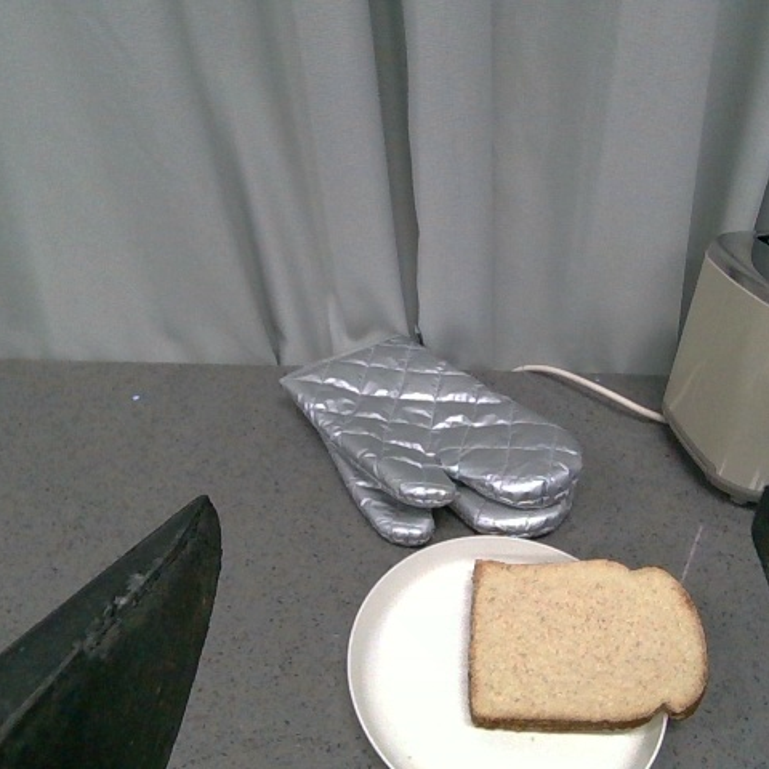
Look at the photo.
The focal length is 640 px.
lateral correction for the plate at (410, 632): left
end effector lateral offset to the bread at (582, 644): 89 mm right
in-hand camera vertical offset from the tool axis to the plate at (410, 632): 272 mm down
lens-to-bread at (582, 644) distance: 387 mm
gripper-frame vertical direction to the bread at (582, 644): down
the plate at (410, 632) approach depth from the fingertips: 201 mm
